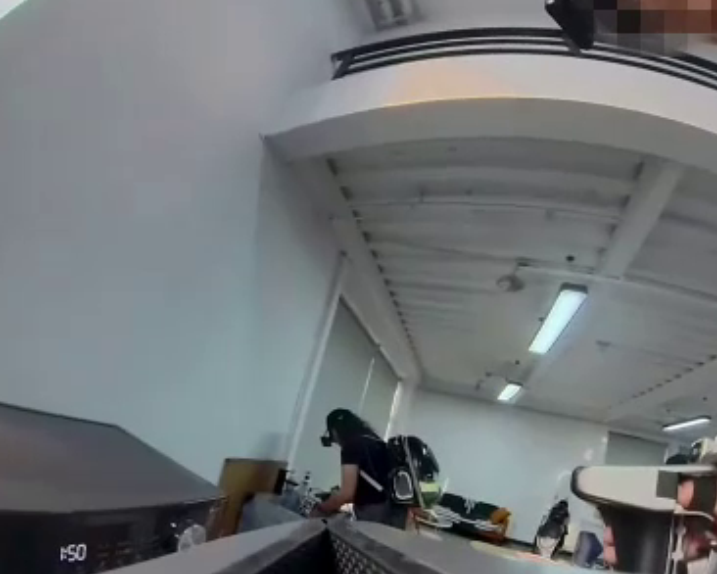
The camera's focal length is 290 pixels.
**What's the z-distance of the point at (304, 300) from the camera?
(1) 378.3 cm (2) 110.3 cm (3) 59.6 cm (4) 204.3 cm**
(4)

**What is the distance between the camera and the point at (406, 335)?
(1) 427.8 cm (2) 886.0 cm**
(1)

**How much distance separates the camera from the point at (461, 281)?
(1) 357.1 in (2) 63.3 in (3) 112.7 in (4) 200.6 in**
(3)

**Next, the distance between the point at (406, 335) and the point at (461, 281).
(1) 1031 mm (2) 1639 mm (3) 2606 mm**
(2)

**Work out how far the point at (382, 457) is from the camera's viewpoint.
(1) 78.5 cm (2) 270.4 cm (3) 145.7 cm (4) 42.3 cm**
(3)

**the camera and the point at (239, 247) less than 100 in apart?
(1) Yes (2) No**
(1)

